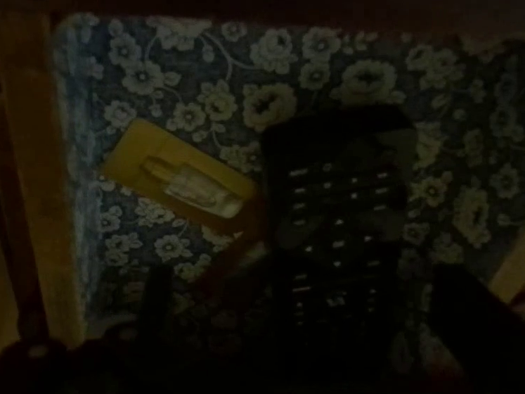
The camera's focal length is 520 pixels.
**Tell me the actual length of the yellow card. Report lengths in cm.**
7.1 cm

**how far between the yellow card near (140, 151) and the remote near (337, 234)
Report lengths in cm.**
8.4 cm

